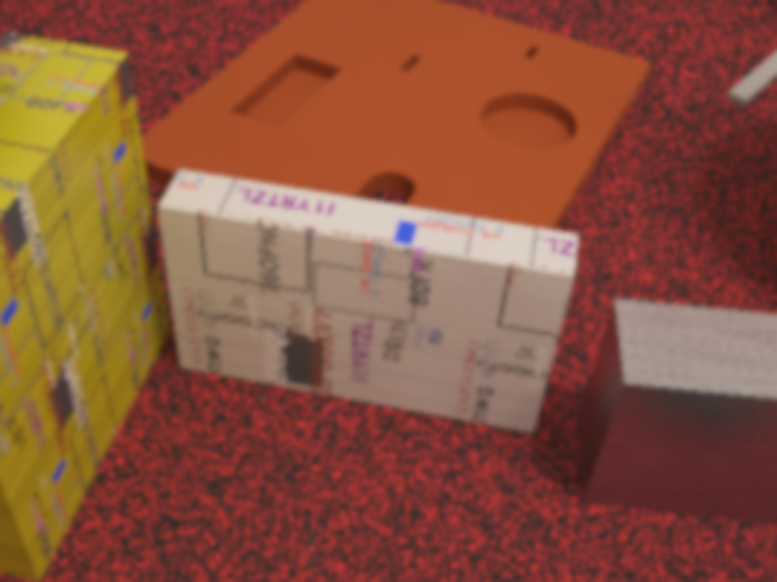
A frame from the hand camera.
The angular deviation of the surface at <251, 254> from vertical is 0 deg.
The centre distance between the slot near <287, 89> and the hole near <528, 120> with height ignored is 12.4 cm.
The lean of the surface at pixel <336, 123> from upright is 90 deg.
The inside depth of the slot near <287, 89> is 1.0 cm.
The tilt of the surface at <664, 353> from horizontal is 0 deg.
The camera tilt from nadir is 45 deg.
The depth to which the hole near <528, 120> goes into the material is 1.0 cm.
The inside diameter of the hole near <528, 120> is 4.9 cm.
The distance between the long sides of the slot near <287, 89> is 2.9 cm.
